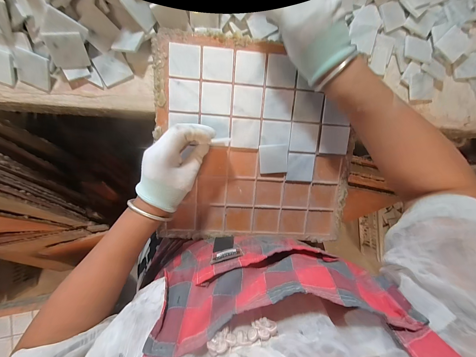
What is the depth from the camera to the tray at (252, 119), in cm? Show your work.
Opposite edges: (246, 36), (246, 234)
Real span parallel to the image plane: about 33.9 cm
Span in the image = 234 - 36 = 198 px
Focal length: about 210 px
Distance = focal length * real span / span in the image = 210 * 33.9 / 198 = 36.0 cm
